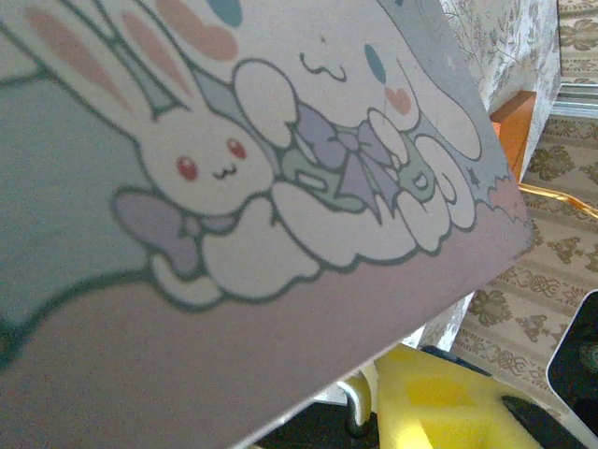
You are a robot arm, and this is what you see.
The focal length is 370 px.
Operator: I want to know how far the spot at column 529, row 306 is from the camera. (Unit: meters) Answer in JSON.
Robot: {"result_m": 0.614}
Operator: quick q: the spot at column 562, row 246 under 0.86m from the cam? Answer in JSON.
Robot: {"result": true}
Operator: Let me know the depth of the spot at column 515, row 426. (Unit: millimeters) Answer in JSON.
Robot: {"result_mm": 54}
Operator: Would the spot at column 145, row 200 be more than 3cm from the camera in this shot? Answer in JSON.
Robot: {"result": true}
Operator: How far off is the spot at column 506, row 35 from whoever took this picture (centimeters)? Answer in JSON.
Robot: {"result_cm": 38.4}
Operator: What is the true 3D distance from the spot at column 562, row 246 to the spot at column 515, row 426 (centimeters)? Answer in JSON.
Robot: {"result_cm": 69.1}
